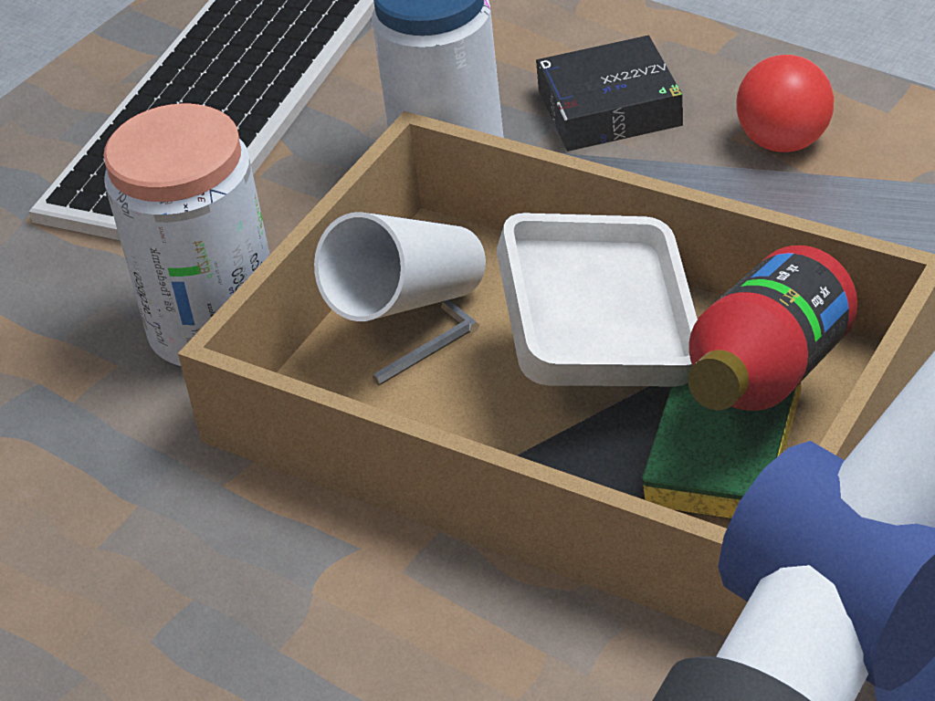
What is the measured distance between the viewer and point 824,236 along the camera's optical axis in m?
1.200

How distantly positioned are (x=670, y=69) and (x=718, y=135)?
8.8 cm

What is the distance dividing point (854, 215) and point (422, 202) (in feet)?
0.959

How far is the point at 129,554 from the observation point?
1.166 m

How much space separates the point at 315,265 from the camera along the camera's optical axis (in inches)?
47.88

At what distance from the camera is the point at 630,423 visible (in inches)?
46.82

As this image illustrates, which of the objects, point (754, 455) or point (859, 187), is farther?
point (859, 187)

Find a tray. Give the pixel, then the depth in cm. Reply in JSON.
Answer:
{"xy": [596, 299], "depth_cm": 119.9}

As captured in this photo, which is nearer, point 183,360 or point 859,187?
point 183,360

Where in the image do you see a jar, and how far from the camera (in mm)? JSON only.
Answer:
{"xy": [183, 217], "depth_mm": 1186}

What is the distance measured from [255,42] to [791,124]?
16.80 inches

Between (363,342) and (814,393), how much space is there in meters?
0.288

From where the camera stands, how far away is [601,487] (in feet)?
3.500

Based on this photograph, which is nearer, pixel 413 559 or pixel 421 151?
pixel 413 559

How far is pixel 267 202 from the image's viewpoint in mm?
1399

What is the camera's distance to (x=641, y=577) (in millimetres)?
1085

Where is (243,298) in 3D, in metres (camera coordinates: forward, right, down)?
(1.208, -0.136, -0.031)

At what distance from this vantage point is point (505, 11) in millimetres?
1546

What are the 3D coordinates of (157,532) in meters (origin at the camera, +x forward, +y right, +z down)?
(1.177, -0.183, 0.108)
